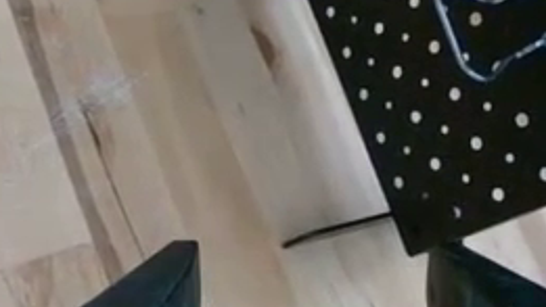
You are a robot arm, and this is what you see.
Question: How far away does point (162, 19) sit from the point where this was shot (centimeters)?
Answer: 36 cm.

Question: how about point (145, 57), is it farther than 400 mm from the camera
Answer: No.

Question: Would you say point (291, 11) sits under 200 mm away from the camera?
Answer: No.

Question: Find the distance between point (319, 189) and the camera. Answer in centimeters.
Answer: 37 cm.

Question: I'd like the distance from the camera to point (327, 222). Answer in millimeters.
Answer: 362 mm.

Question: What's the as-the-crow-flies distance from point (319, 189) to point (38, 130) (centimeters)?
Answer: 15 cm.

